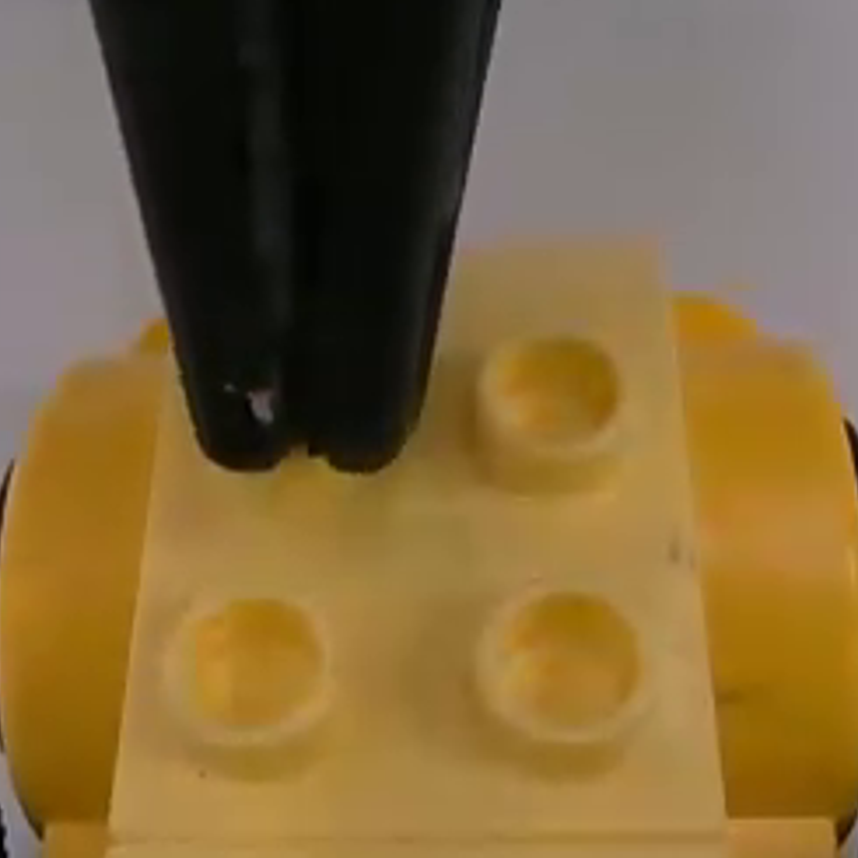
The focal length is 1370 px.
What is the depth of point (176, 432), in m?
0.08
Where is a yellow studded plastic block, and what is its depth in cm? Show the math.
Position in the image: (443, 646)
Edges: (145, 542), (695, 542)
Span in the image = 695 − 145 = 550 px
Real span ≈ 3.1 cm
Distance from the camera = focal length × real span ÷ span in the image = 1370 × 3.1 ÷ 550 = 7.7 cm
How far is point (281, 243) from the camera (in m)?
0.07
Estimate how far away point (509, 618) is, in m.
0.07
